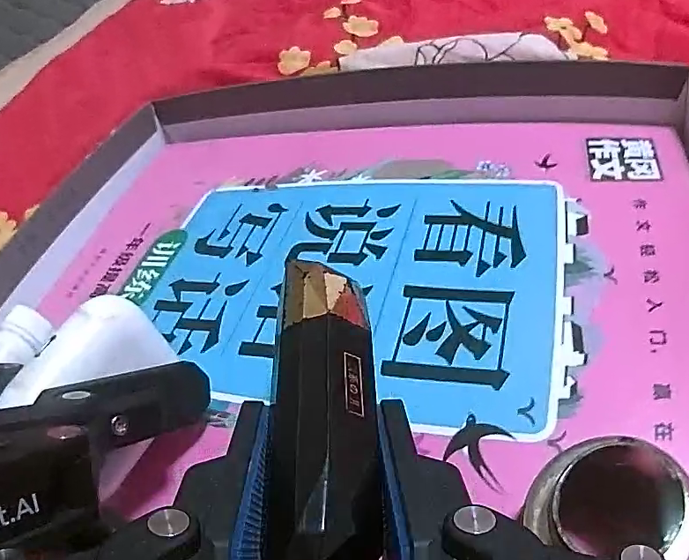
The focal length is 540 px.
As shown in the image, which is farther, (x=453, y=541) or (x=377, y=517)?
(x=377, y=517)

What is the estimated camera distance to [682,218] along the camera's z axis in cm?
17.2

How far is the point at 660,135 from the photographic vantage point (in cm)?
20.8

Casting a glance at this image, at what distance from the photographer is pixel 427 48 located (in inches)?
11.27

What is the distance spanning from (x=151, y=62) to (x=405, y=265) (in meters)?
0.365

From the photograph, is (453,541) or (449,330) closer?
(453,541)

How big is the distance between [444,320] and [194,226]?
0.133 m

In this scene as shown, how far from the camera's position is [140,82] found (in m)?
0.406

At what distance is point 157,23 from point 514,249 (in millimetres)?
512

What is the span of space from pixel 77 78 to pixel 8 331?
1.266 ft

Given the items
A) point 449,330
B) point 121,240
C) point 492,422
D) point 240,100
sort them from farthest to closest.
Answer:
point 240,100 > point 121,240 > point 449,330 > point 492,422

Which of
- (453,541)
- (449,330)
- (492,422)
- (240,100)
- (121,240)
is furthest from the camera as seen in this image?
(240,100)

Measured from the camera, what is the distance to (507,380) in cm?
14.9

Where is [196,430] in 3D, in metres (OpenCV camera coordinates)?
(-0.046, 0.048, 0.162)

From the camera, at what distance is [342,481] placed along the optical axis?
0.094 metres

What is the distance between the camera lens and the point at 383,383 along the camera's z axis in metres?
0.160

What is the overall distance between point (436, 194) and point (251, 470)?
0.152 meters

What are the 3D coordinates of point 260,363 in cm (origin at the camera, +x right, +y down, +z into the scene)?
(-2.7, 2.7, 17.5)

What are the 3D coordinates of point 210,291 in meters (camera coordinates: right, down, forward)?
(-0.053, 0.005, 0.209)

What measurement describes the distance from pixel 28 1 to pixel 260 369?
901mm

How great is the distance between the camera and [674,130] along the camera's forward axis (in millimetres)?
208

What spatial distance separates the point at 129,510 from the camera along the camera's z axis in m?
0.147

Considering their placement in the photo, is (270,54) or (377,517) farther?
(270,54)
